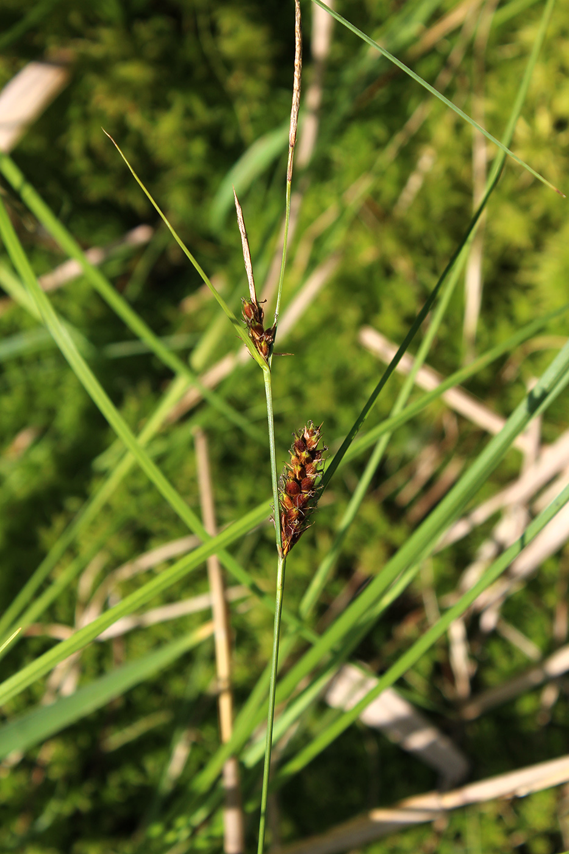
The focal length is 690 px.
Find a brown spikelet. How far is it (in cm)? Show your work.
Pixel: (254, 303)
Edges: (233, 187), (266, 360)
Size in the image = √((266 − 233)² + (360 − 187)²) = 176 px
Actual size ≈ 2.5 cm
Depth = focal length × actual size ÷ size in the image = 690 × 2.5 ÷ 176 = 9.8 cm
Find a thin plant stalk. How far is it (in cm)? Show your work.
Pixel: (272, 430)
Edges: (260, 849), (296, 0)
Size in the image = √((296 − 260)² + (849 − 0)²) = 850 px
Actual size ≈ 12.0 cm
Depth = focal length × actual size ÷ size in the image = 690 × 12.0 ÷ 850 = 9.7 cm
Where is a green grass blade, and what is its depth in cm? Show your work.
Pixel: (196, 265)
Edges: (103, 130), (262, 365)
Size in the image = √((262 − 103)² + (365 − 130)²) = 284 px
Actual size ≈ 4.2 cm
Depth = focal length × actual size ÷ size in the image = 690 × 4.2 ÷ 284 = 10.2 cm
